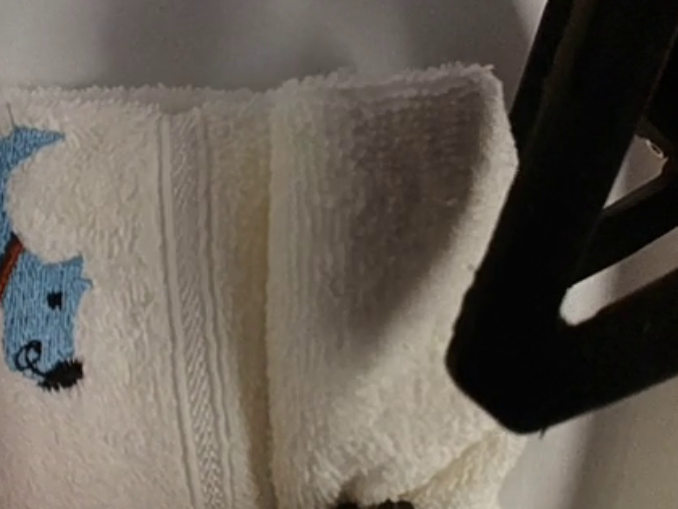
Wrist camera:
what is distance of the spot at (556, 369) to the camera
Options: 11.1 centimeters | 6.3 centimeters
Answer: 6.3 centimeters
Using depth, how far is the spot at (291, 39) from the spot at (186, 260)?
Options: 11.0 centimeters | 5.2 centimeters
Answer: 5.2 centimeters
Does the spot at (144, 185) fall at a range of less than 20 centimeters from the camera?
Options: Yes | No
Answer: Yes
